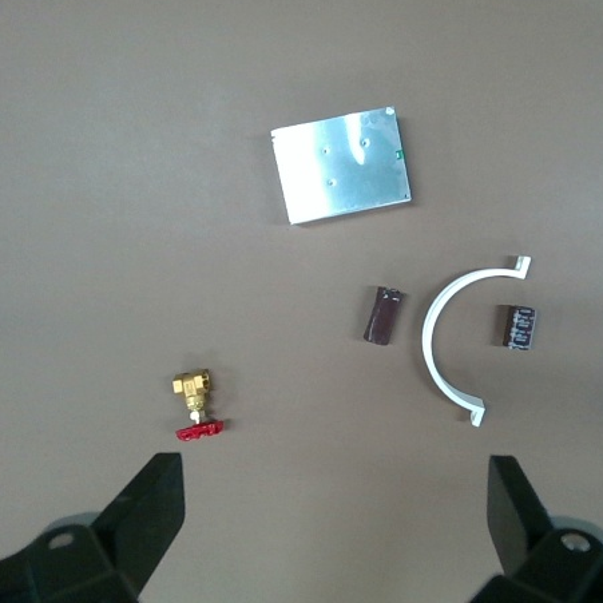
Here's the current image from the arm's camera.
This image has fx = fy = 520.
I want to know how far the brown capacitor at (385, 317) is from the camera.
57.1 centimeters

I want to know how far the black capacitor at (515, 325) is from the camera.
57.2 centimeters

How much do the fingers need to go left or right to get in line with the brown capacitor at (385, 317)?
Right by 2.9 centimeters

